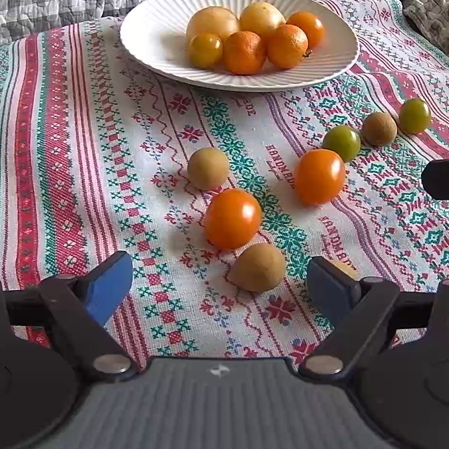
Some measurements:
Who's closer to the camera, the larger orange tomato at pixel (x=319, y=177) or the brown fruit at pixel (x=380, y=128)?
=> the larger orange tomato
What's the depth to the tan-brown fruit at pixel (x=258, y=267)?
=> 17.6cm
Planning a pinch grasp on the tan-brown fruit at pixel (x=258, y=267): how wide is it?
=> 2.6cm
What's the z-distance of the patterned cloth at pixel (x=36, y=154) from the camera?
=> 22.9cm
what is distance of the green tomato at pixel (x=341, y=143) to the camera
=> 23.7cm
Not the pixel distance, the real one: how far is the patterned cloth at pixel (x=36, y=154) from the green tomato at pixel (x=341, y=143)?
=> 21.3cm
